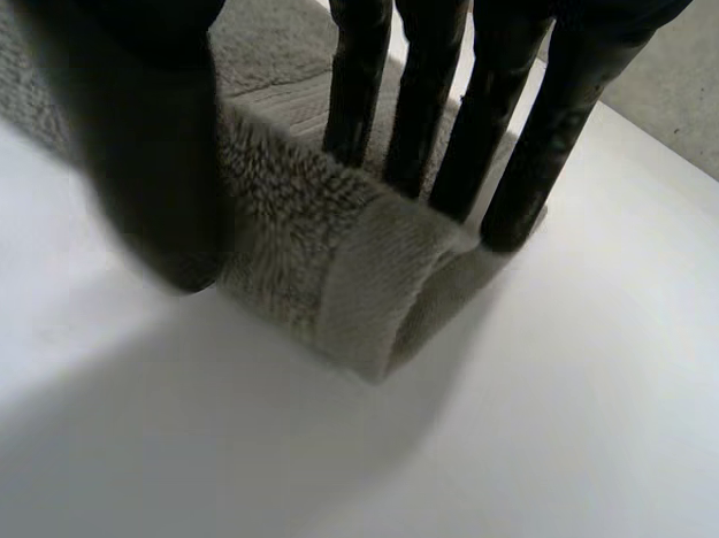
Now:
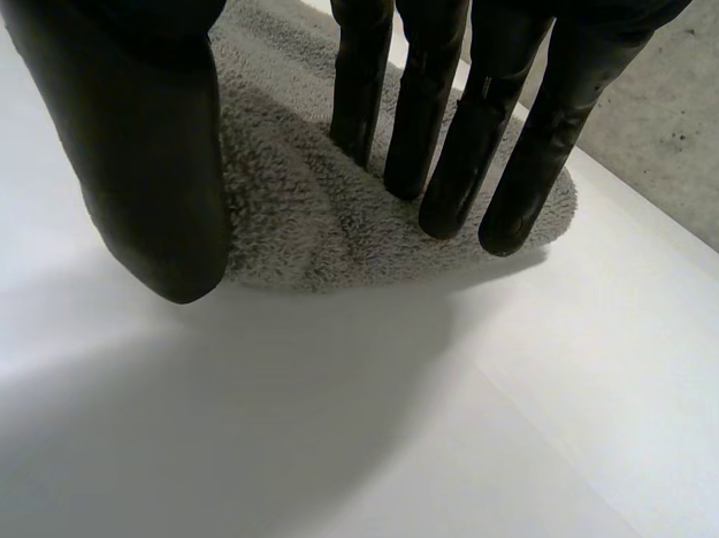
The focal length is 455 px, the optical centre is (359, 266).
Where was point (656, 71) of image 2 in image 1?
out of view
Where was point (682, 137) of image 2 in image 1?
out of view
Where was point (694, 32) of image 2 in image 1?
out of view
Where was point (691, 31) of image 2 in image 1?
out of view
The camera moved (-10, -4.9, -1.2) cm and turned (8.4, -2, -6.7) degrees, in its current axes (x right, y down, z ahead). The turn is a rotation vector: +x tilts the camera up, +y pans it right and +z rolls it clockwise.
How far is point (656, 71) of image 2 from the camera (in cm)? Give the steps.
Match in image 1: out of view, so can't triangulate
Depth by eye ≈ 54.1 cm
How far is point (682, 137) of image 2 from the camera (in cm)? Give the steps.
Match in image 1: out of view, so can't triangulate
Depth by eye ≈ 53.8 cm
